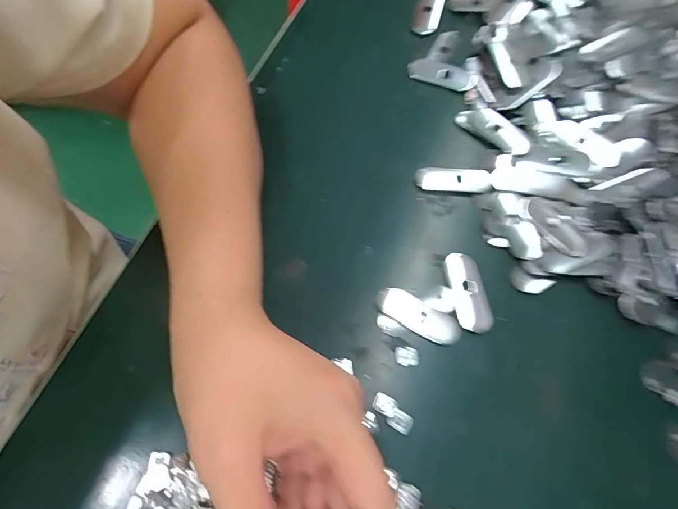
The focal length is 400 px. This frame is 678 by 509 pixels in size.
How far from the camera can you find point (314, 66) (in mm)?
339

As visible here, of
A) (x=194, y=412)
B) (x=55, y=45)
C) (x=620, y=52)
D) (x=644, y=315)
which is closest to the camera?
(x=194, y=412)

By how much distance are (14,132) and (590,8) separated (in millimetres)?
404

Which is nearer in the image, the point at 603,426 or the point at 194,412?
the point at 194,412

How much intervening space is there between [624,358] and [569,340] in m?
0.034

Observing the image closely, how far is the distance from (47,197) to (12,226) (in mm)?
29

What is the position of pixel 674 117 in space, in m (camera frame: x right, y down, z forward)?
(0.239, -0.098, 0.285)

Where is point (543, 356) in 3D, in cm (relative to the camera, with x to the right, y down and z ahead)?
(12.3, 6.1, 24.1)

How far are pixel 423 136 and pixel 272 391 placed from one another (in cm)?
22.5

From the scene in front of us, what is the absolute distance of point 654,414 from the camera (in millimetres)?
230

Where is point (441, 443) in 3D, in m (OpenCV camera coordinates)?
(0.057, 0.106, 0.224)

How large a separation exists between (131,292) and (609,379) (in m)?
0.347

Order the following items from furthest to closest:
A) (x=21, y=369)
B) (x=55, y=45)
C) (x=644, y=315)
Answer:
(x=644, y=315)
(x=21, y=369)
(x=55, y=45)

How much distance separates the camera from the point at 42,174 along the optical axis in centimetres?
20.9

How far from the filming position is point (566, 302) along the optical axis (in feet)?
0.826

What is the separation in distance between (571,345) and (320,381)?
0.173 meters

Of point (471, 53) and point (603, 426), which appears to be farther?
point (471, 53)

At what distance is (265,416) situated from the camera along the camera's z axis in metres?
0.149

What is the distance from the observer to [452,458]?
0.727 feet

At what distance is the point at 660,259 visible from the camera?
25.6 cm

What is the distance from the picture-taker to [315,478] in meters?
0.165

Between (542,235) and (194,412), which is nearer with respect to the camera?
(194,412)

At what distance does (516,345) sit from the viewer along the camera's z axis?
24.3cm
